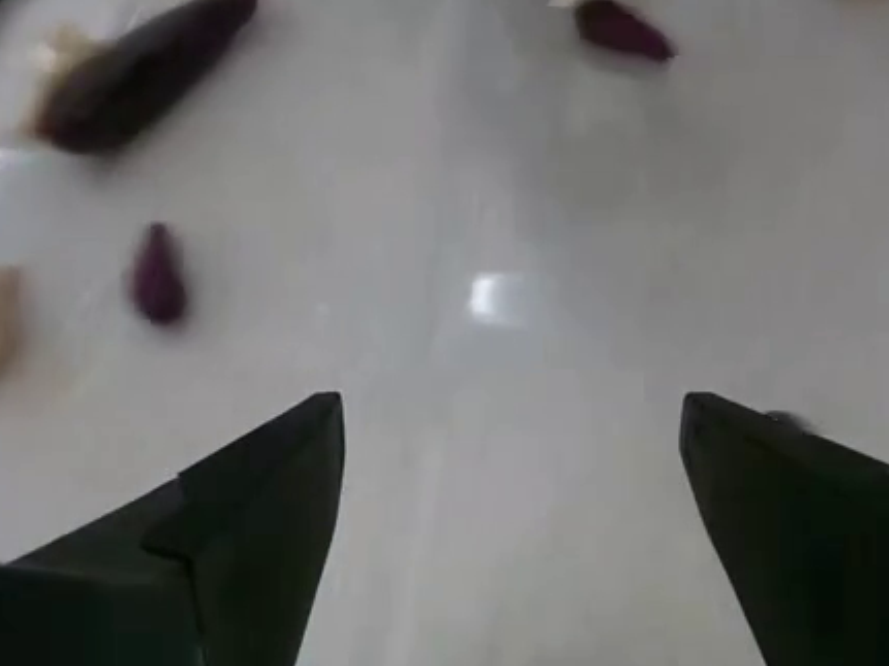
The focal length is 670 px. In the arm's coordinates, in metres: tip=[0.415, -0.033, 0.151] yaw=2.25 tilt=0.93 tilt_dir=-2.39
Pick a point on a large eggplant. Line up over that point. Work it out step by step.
Large eggplant: at (151, 75)
Spot straight below the gripper: (523, 604)
Gap right in the image ≈ -0.187 m
Gap up in the image ≈ 0.264 m
Image right, in the arm's axes = (cos(yaw), sin(yaw)) = (cos(2.25), sin(2.25)) = (-0.628, 0.778)
Image up, in the arm's axes = (-sin(yaw), cos(yaw)) = (-0.778, -0.628)
Move = gap right · image right + gap up · image up = -0.187 · (-0.628, 0.778) + 0.264 · (-0.778, -0.628) = (-0.088, -0.311) m
Target = tip + move = (0.415, -0.033) + (-0.088, -0.311) = (0.327, -0.344) m
Length of the move = √((-0.088)² + (-0.311)²) = 0.323 m
Lined up before the move (within 0.02 m)? 0.323 ≥ 0.02, so no
